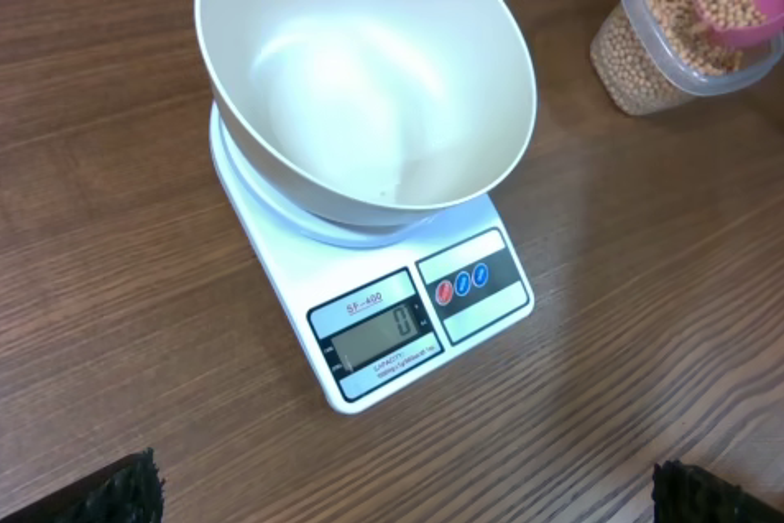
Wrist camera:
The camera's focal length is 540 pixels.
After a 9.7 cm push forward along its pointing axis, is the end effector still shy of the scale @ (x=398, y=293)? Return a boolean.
true
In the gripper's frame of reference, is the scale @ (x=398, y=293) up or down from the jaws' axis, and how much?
Move 2.4 in down.
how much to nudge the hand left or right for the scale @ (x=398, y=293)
Close to 0.5 in to the left.
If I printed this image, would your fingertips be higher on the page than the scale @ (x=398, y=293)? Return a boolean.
False.
